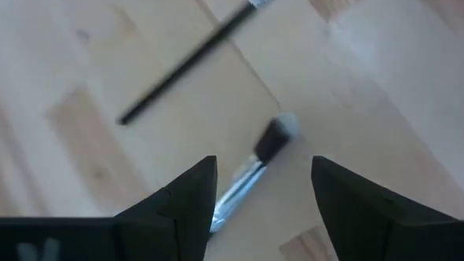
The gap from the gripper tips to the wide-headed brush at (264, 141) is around 2.6 centimetres.
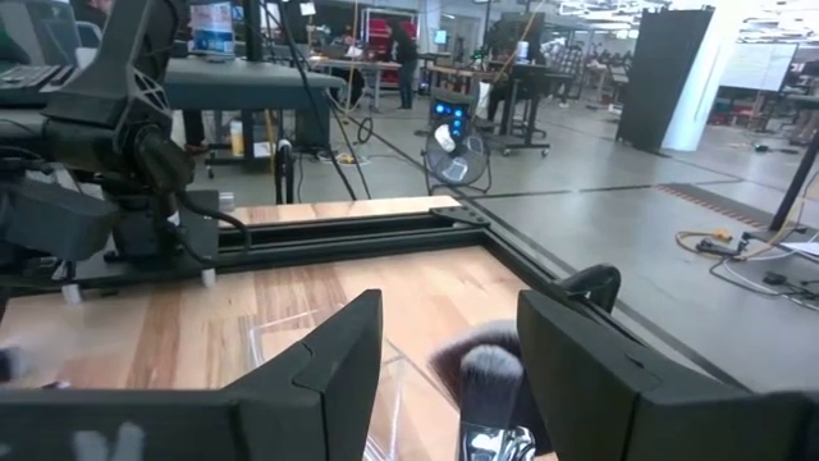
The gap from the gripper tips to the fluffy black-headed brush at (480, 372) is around 4.7 centimetres.
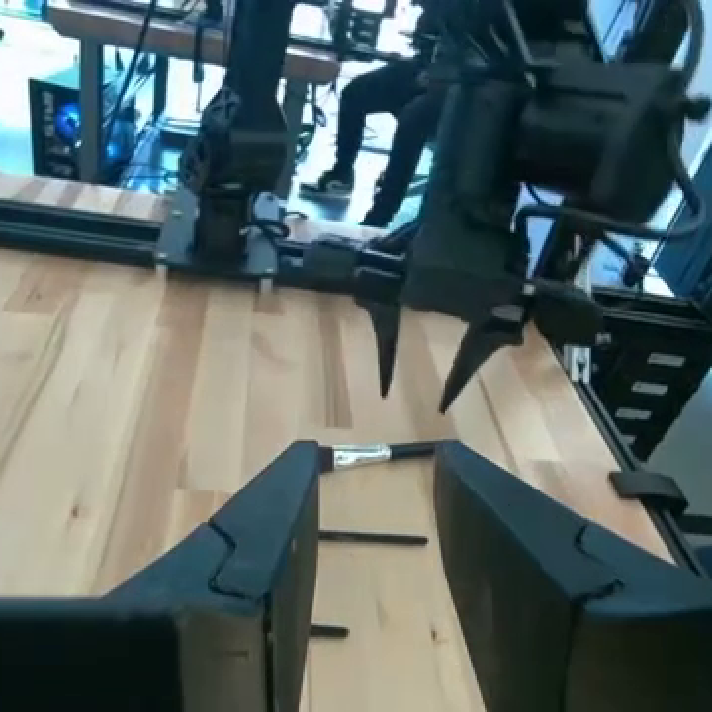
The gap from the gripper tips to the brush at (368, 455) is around 39.1 centimetres.
